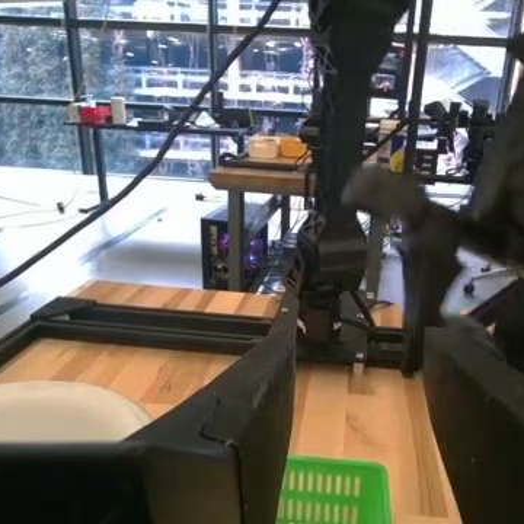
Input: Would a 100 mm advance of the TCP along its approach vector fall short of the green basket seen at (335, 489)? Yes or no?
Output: yes
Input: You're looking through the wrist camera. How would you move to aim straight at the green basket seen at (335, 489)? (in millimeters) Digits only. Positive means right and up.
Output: -2, -227
